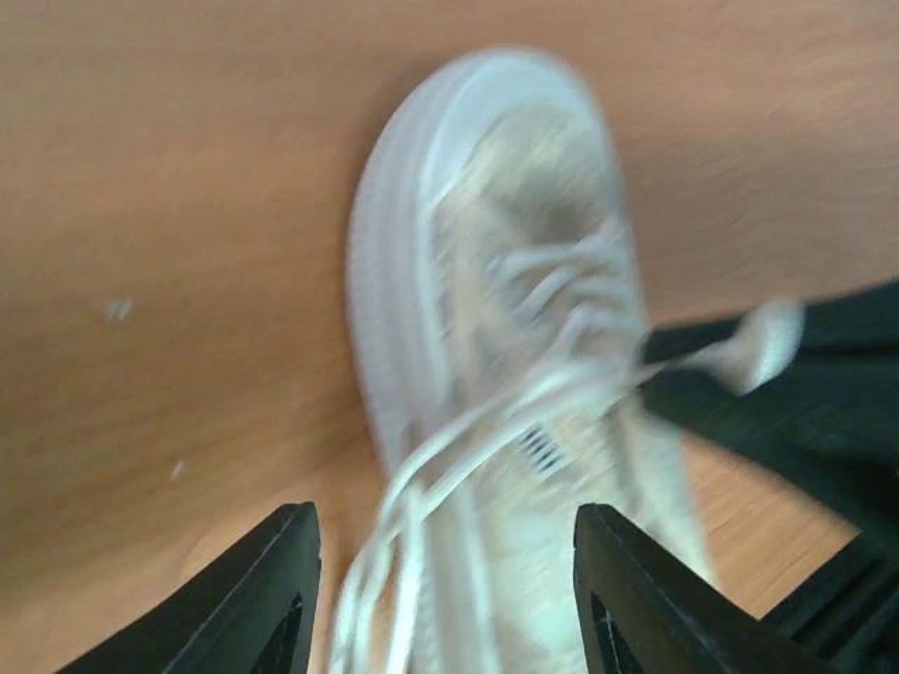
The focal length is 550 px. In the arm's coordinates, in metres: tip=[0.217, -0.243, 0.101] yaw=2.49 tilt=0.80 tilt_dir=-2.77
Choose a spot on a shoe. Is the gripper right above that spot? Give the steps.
Shoe: at (497, 316)
Spot straight below the gripper: (312, 504)
Offset right in the picture ≈ 0.037 m
Offset up in the picture ≈ 0.055 m
Picture right, in the arm's axes = (cos(yaw), sin(yaw)) = (cos(2.49), sin(2.49)) = (-0.795, 0.606)
Picture up, in the arm's axes = (-sin(yaw), cos(yaw)) = (-0.606, -0.795)
Move = offset right * picture right + offset up * picture up = 0.037 * (-0.795, 0.606) + 0.055 * (-0.606, -0.795) = (-0.063, -0.021) m
Goal = tip + move = (0.217, -0.243) + (-0.063, -0.021) = (0.154, -0.264) m
Distance to move = sqrt((-0.063)^2 + (-0.021)^2) = 0.066 m
Lined up (within 0.02 m)? 0.066 >= 0.02, so no
